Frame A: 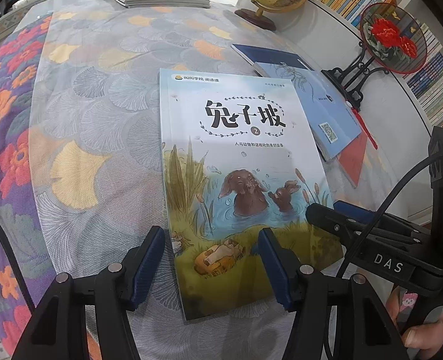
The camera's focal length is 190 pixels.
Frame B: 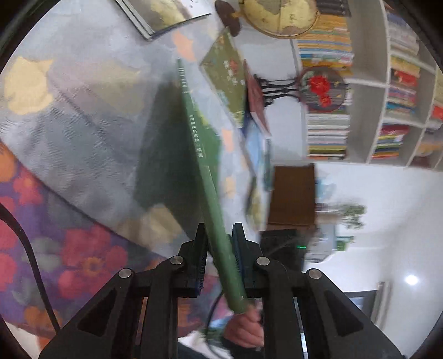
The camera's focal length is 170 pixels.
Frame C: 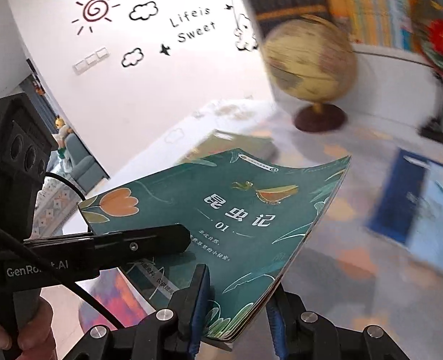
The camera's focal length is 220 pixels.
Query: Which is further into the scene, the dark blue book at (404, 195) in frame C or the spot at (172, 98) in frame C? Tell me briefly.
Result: Probably the spot at (172, 98) in frame C.
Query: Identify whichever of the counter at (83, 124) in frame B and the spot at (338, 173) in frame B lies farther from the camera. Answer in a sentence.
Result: It would be the spot at (338, 173) in frame B.
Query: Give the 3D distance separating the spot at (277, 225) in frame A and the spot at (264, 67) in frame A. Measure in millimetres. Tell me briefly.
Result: Somewhere around 217 millimeters.
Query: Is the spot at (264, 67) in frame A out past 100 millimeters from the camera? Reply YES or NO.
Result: YES
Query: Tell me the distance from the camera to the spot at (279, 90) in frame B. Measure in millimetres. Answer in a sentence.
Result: It's roughly 555 millimeters from the lens.
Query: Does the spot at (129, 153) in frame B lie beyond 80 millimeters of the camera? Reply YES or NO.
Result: YES
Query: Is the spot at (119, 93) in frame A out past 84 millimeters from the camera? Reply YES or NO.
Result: YES
